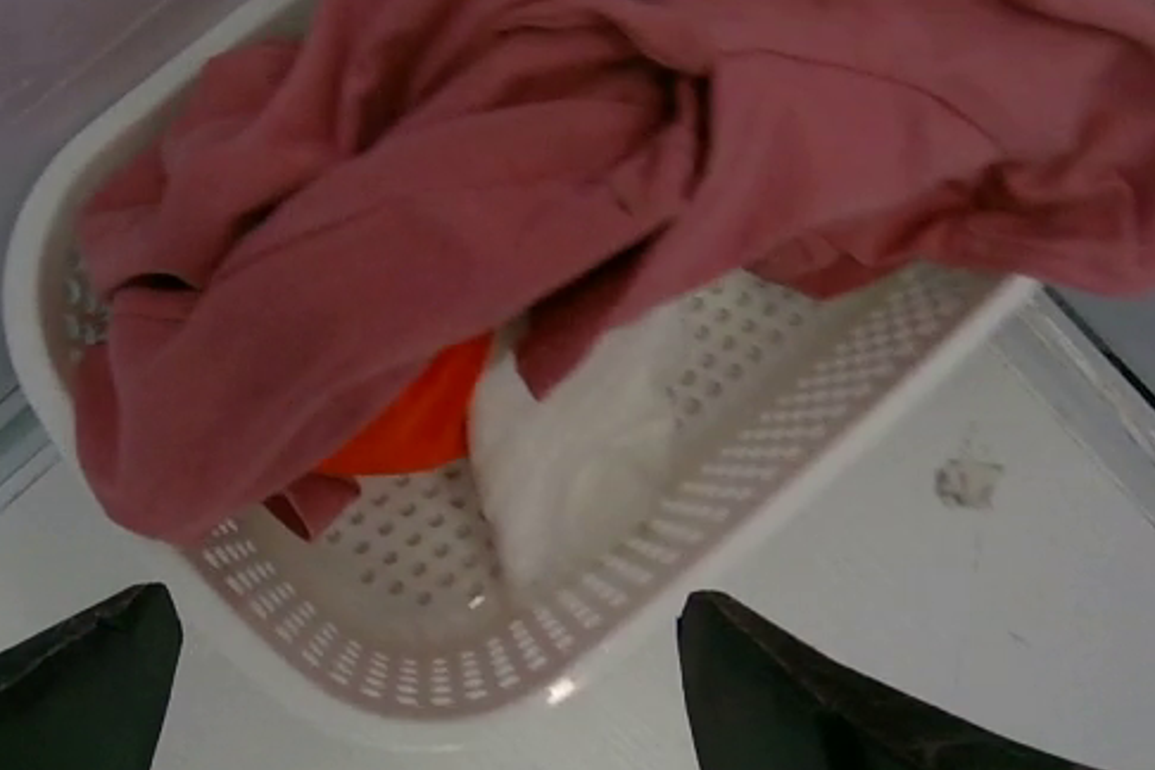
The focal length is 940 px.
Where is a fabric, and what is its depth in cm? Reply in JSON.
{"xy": [562, 127], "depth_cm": 21.8}
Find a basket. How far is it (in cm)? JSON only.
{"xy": [383, 621], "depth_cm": 37.3}
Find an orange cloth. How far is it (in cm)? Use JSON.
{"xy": [414, 436], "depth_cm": 30.3}
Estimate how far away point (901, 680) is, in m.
0.393
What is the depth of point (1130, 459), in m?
0.417
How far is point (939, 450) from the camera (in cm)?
40.3
